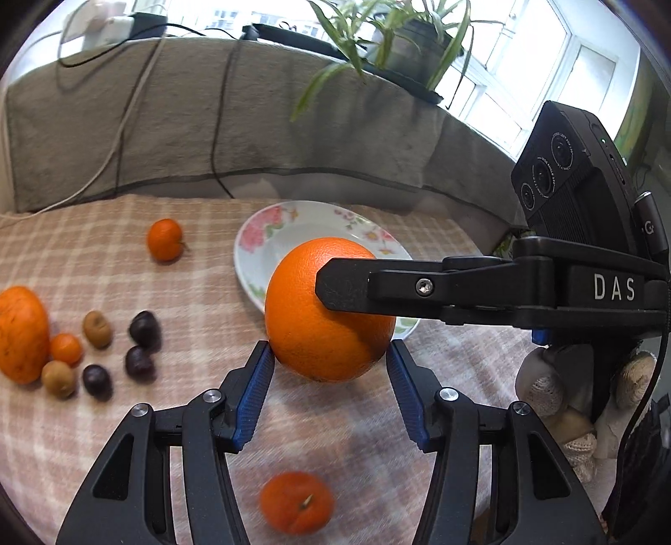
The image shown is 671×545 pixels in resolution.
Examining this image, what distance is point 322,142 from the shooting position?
0.307 metres

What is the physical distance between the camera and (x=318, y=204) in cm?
28.1

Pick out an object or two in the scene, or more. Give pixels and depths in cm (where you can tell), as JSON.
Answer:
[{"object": "potted plant", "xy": [402, 37]}, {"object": "grey blanket-draped ledge", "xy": [209, 125], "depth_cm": 23.3}, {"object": "pink-and-cream checked cloth", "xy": [176, 285], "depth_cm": 19.1}, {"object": "floral plate", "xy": [268, 234], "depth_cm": 23.8}]

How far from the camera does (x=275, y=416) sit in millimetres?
151

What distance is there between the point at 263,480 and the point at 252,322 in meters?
0.120

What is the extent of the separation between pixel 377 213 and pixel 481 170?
0.263 meters

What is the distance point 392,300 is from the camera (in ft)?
0.256

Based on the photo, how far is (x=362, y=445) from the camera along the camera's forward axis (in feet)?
0.500

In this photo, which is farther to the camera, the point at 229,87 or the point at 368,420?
the point at 229,87

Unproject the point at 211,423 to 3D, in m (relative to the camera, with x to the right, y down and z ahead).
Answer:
(-0.036, 0.044, 0.063)

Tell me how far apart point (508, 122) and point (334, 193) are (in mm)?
1761

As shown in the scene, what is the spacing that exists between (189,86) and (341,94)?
0.588 ft

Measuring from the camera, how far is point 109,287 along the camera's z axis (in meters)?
0.161

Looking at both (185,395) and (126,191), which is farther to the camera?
(126,191)

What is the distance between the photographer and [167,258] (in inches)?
7.70

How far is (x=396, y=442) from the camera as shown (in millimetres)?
160

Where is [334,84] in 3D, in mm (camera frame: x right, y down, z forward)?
(4, -232, 244)

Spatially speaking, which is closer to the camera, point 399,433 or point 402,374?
point 402,374
